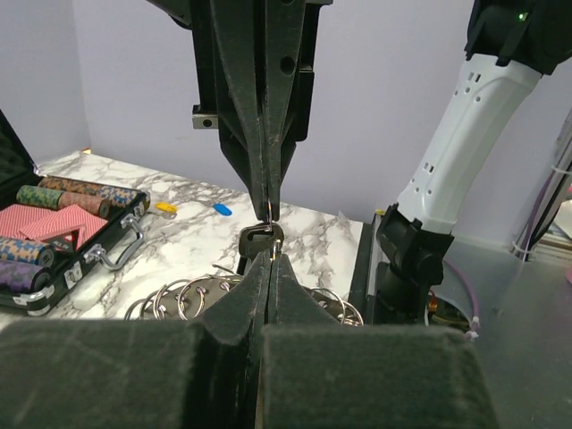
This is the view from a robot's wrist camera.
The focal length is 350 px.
Prompt: Estimate depth: the spot at 549,65. Answer in inches. Use a full sentence.
Response: The spot at 549,65 appears at a camera distance of 13.0 inches.

Prompt: Calculate the distance from the spot at 492,218 to the spot at 549,65. Answer in inches. Use a full sentence.
Response: Between the spot at 492,218 and the spot at 549,65, the distance is 17.4 inches.

Prompt: Find the distance between the spot at 64,129 and the spot at 297,61. Answer in inches. Use a full sentence.
Response: The real-world distance between the spot at 64,129 and the spot at 297,61 is approximately 32.8 inches.

Prompt: dist the spot at 359,69 to the spot at 424,197, in inches? Use a full sentence.
Response: In the real scene, the spot at 359,69 and the spot at 424,197 are separated by 14.1 inches, point to point.

Prompt: How far into the scene is the spot at 359,69, counting from the camera, in inches? Use a full sentence.
Response: The range from the camera to the spot at 359,69 is 25.9 inches.

Prompt: Can you tell how much farther the camera is from the spot at 64,129 than from the spot at 297,61, in inches? Use a full sentence.
Response: Relative to the camera, the spot at 64,129 is deeper than the spot at 297,61 by 24.7 inches.

